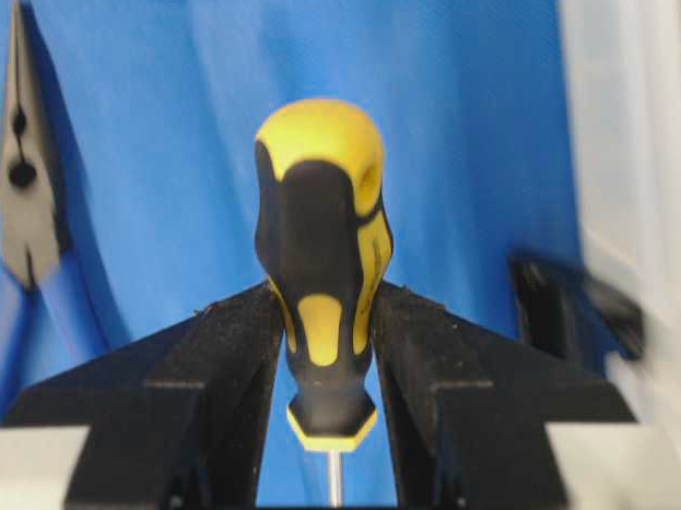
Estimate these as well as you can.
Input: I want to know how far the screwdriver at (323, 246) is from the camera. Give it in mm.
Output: About 119 millimetres.
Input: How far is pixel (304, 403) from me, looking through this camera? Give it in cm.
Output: About 15.3 centimetres.
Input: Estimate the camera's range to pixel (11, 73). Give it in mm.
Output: About 201 millimetres.
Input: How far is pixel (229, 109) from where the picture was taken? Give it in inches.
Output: About 8.2 inches.
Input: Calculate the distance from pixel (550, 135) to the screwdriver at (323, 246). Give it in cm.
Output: About 11.3 centimetres.
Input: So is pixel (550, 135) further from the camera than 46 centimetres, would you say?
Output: No.
